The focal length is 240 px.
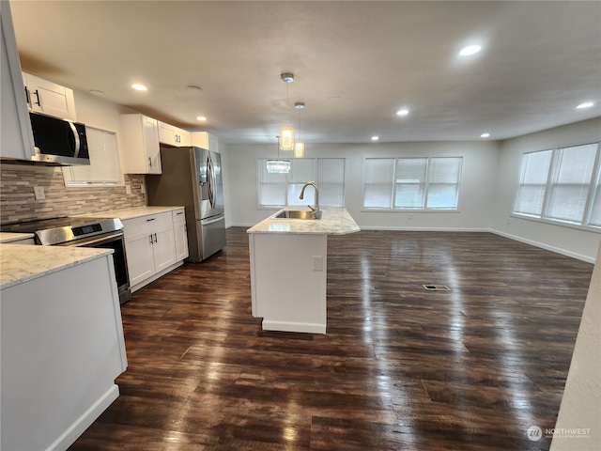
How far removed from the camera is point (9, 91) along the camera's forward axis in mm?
955

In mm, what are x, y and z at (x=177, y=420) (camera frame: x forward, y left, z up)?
(1386, 716, -1130)

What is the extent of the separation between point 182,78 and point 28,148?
191 centimetres

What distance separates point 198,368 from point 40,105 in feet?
8.94

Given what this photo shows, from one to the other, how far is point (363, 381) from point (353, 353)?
28 centimetres

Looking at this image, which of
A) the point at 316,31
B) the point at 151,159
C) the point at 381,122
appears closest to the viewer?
the point at 316,31

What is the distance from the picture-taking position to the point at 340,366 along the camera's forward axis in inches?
70.5

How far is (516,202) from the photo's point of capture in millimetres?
5734

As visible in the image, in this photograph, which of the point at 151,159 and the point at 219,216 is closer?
the point at 151,159

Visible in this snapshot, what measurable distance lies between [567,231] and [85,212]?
7.76m

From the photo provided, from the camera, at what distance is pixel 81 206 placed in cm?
288

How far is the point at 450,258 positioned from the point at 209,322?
13.5ft

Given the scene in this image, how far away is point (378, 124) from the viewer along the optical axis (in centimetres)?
442

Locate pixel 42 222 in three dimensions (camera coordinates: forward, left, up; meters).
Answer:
(2.39, 2.58, 0.03)

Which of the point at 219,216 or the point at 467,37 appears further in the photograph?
the point at 219,216

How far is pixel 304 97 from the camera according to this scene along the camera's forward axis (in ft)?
9.87

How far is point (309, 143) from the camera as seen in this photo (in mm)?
6559

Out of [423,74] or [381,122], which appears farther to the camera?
[381,122]

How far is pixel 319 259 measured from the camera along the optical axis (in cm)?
209

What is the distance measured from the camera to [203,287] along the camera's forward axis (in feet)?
10.3

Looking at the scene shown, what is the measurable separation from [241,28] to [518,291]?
13.4ft

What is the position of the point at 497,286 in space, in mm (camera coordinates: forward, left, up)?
(3180, -2617, -806)

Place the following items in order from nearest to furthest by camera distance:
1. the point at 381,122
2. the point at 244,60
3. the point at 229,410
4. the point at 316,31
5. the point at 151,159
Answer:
the point at 229,410 → the point at 316,31 → the point at 244,60 → the point at 151,159 → the point at 381,122
